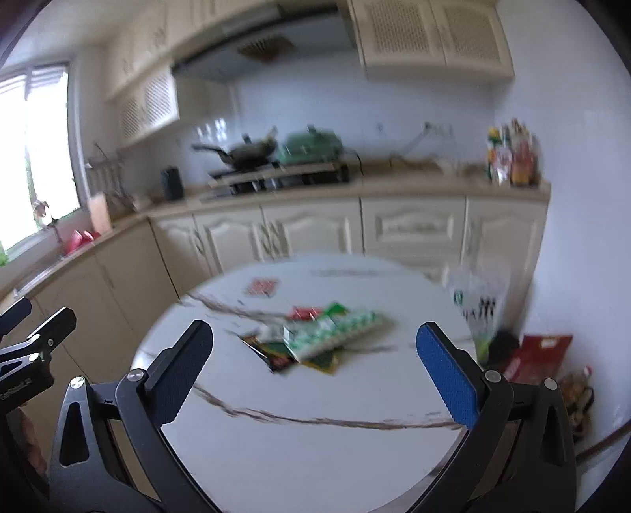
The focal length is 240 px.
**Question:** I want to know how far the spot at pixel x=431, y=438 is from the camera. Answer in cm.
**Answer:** about 16.9cm

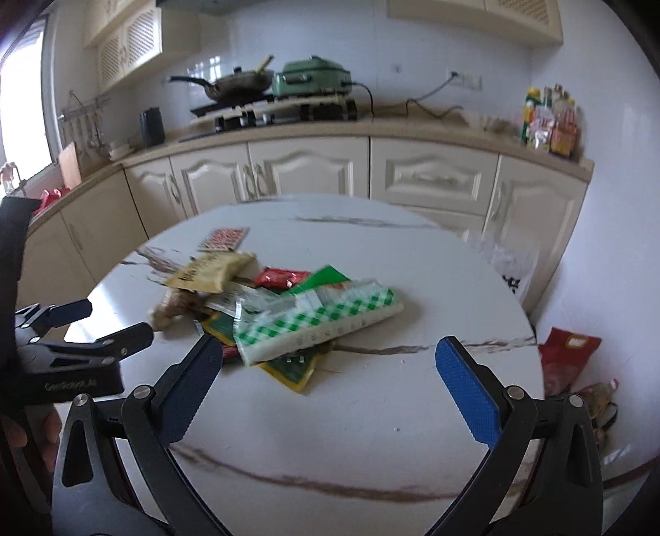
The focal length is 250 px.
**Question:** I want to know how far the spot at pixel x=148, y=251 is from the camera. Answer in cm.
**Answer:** about 32.0cm

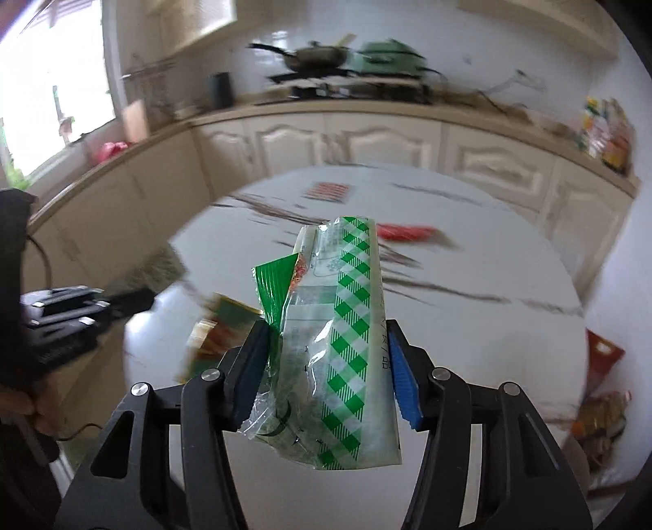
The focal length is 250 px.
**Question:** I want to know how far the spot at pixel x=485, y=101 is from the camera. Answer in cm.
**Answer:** about 79.2cm

